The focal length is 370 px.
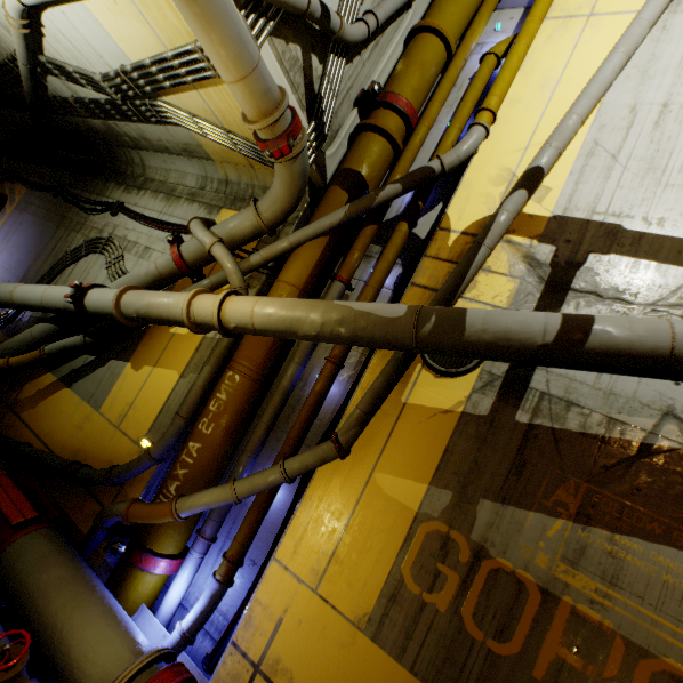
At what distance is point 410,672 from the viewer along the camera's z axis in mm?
3627

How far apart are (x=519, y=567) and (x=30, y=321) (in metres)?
10.5

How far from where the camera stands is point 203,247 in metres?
6.00

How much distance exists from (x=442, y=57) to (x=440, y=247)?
3986mm

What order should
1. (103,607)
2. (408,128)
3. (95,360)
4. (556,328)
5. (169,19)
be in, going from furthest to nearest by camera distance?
(95,360)
(408,128)
(169,19)
(103,607)
(556,328)

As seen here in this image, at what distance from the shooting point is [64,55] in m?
6.25

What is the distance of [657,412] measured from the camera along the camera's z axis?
3.73 meters

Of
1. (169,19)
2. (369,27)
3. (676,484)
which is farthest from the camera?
(369,27)

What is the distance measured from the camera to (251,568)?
4.98 meters

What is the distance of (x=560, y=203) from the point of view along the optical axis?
4871 millimetres

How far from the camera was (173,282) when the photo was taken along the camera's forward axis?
6.42 metres

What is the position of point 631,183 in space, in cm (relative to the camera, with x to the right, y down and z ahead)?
(356, -194, 465)

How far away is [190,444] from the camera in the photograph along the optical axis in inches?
205

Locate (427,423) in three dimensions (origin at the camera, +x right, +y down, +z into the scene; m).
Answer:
(1.04, 1.00, 4.45)

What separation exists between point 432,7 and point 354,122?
2540mm

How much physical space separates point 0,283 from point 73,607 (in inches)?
248

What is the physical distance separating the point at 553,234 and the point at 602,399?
2134 mm

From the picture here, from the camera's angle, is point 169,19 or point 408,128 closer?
point 169,19

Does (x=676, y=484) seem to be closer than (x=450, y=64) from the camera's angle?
Yes

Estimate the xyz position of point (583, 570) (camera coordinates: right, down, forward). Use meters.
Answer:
(2.29, 2.18, 3.47)

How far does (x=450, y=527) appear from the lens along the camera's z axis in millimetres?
3969

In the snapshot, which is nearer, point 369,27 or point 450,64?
point 369,27

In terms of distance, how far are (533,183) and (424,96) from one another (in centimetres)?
324
